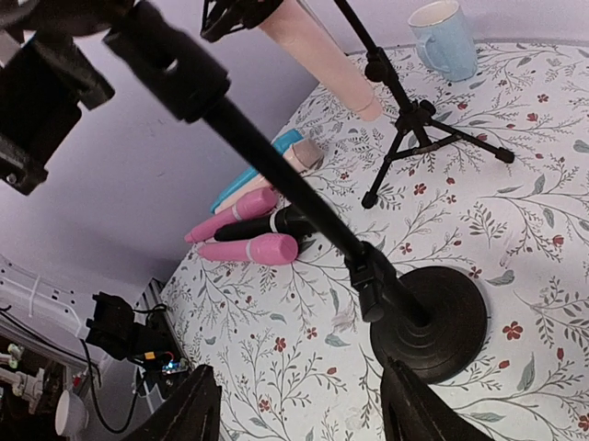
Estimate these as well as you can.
Q1. On which side of the blue mug located at [446, 50], left or right as the camera sees it, should a brace go so it doesn't tip when the gripper pushes it sideways?
(1) left (2) right
A1. 2

Q2. Does the right side of the frame lie nearer to the round-foot stand located at [438, 349] than the left side does?
(1) no (2) yes
A2. 2

Q3. An arm moving in from the image's left side grabs the first object it reaches horizontally. Which is it, the blue mug located at [446, 50] or the microphone located at [287, 220]?
(1) the microphone (2) the blue mug
A3. 1

Q4. Suppose you tipped the photo onto its side so its top edge faced right. Which of the blue mug located at [446, 50] or the microphone located at [287, 220] would sit nearer the left edge?
(1) the microphone (2) the blue mug
A4. 1

